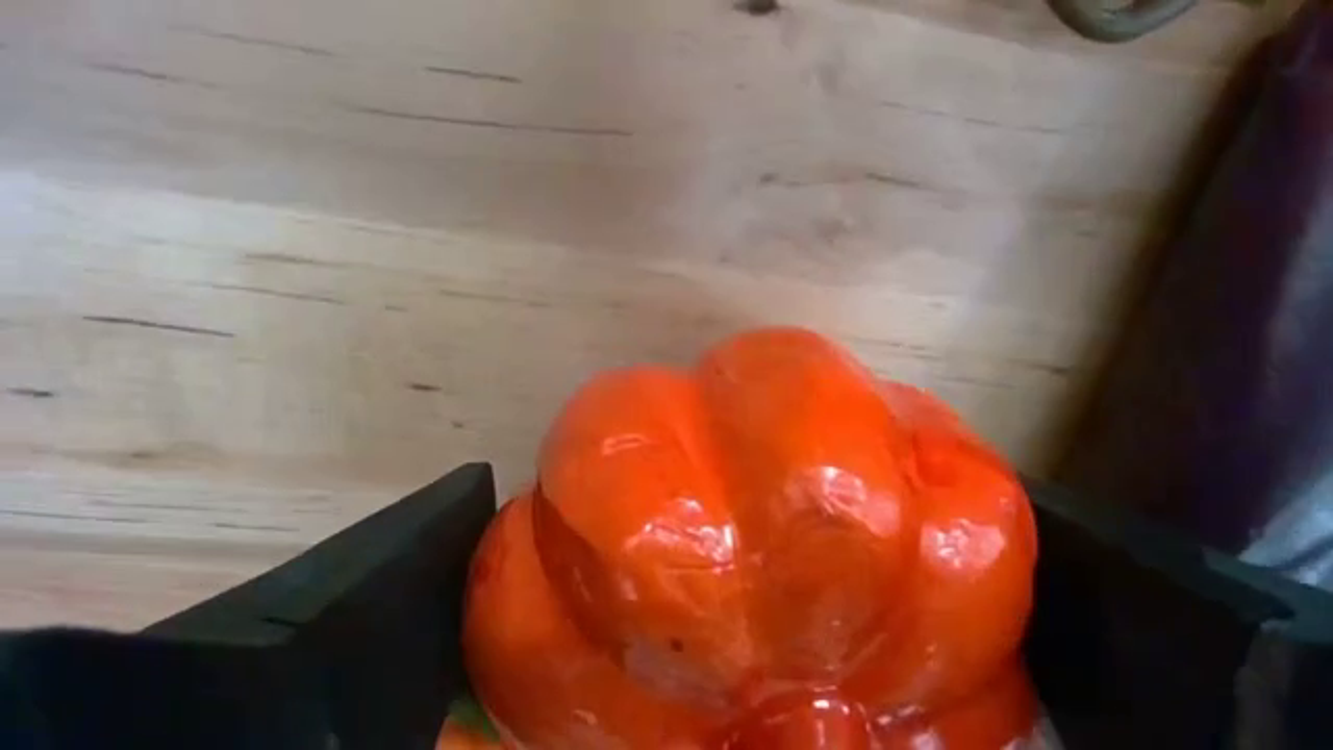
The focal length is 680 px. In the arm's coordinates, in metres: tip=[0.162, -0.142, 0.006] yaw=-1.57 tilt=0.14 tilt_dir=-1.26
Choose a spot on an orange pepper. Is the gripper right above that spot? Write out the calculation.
Orange pepper: pixel (761, 553)
Spot straight below the gripper: (745, 491)
Gap right in the image ≈ -0.008 m (measured parallel to the ground, though from here the point appears right of the landing spot)
Gap up in the image ≈ 0.013 m (measured parallel to the ground, though from here the point appears below the landing spot)
Image right, in the arm's axes = (cos(yaw), sin(yaw)) = (cos(-1.57), sin(-1.57)) = (0.001, -1.000)
Image up, in the arm's axes = (-sin(yaw), cos(yaw)) = (1.000, 0.001)
Move = gap right × image right + gap up × image up = -0.008 × (0.001, -1.000) + 0.013 × (1.000, 0.001) = (0.013, 0.008) m
Goal = tip + move = (0.162, -0.142) + (0.013, 0.008) = (0.175, -0.134) m
Distance to move = √(0.013² + 0.008²) = 0.015 m
Lined up (within 0.02 m)? 0.015 < 0.02, so yes
